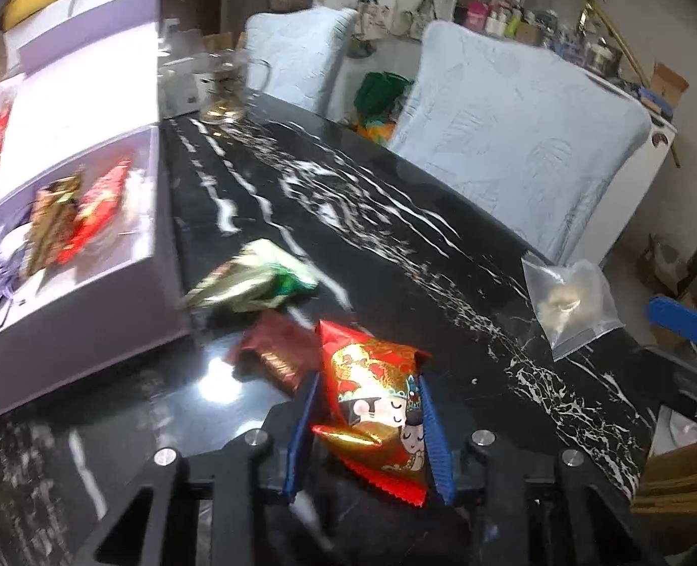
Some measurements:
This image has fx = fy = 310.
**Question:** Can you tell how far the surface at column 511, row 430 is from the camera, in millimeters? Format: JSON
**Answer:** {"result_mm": 131}

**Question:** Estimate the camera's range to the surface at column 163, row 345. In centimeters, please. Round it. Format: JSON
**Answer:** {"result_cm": 15}

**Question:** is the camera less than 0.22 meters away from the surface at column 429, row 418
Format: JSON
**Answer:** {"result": true}

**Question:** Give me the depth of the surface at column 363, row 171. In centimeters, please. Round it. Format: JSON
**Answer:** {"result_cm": 29}

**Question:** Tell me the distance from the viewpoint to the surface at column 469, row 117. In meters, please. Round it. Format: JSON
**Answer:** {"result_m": 0.46}

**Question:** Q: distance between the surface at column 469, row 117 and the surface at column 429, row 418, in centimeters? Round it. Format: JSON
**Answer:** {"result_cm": 53}

